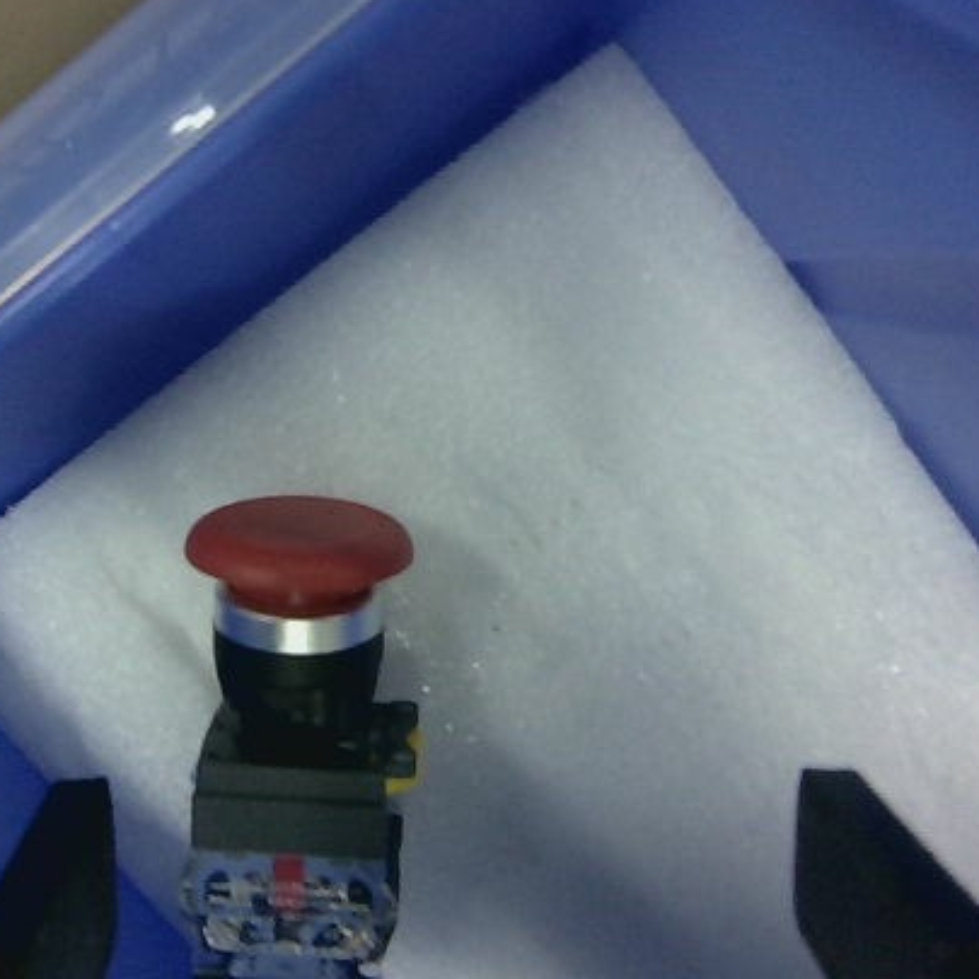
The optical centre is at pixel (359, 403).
Estimate the red-capped button's position minus the fingertip point, component-wise along the camera axes x right, y up, z forward, in m. -> (-0.022, 0.033, 0.015)
Work out the vector from the gripper's fingertips to the foam, giving x, y, z in m along the camera axes x right, y up, z forward. -> (0.050, 0.024, 0.050)
